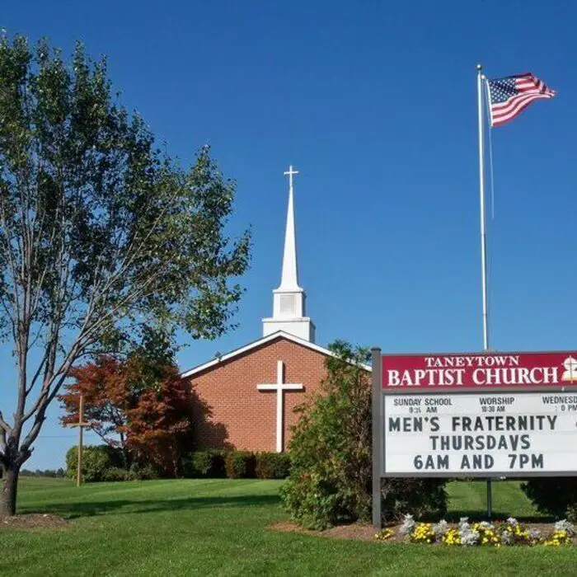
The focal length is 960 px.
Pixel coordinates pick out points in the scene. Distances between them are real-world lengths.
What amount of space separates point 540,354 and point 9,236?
1106 centimetres

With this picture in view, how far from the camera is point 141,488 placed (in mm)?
29078

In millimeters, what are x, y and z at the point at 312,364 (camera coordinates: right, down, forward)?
(1088, 3411, 43156)

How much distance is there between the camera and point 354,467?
16.4 m

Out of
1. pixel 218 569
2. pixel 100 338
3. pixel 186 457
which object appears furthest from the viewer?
pixel 186 457

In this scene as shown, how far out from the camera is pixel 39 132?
1964 centimetres

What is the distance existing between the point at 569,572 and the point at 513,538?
2.35 metres

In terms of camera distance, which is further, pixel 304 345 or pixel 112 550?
pixel 304 345

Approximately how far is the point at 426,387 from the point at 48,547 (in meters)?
6.49

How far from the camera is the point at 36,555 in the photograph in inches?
547

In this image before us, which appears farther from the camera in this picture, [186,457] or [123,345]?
[186,457]

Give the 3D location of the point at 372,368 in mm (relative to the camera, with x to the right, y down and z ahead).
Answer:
(1411, 1328, 16109)

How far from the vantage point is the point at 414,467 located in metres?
15.7

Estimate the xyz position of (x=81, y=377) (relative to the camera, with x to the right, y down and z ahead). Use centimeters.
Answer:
(-838, 358, 3900)

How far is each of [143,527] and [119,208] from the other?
7.20m

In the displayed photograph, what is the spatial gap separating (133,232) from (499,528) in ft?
33.8

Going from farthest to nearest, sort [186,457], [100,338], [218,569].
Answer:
[186,457]
[100,338]
[218,569]

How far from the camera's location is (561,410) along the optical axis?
15.5 metres

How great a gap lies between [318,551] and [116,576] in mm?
2837

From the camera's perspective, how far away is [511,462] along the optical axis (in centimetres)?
1555

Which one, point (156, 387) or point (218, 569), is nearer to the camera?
point (218, 569)

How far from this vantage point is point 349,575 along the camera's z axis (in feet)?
39.3

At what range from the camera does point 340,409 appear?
1656 cm
